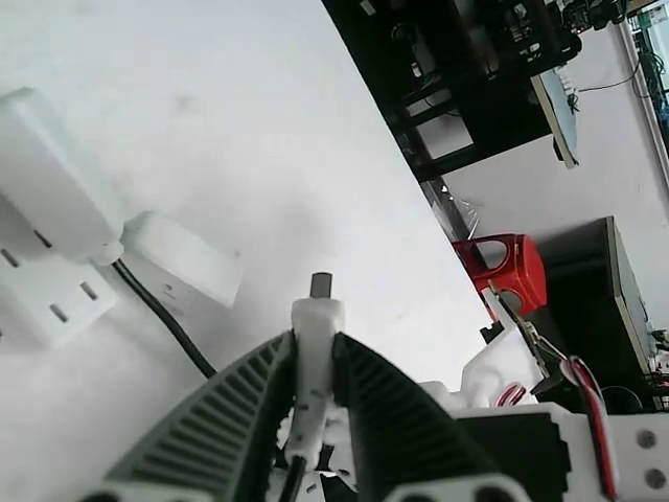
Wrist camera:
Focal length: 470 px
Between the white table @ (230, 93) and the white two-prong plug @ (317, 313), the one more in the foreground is the white two-prong plug.
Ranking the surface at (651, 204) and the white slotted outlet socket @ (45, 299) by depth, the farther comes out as the surface at (651, 204).
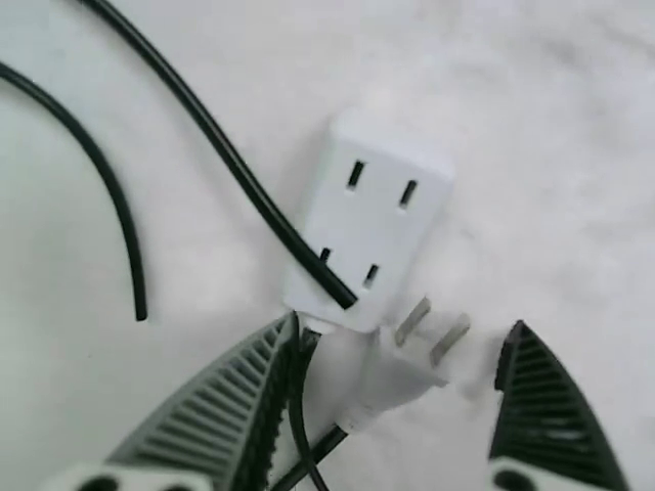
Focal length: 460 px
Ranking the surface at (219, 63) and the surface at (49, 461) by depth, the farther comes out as the surface at (49, 461).
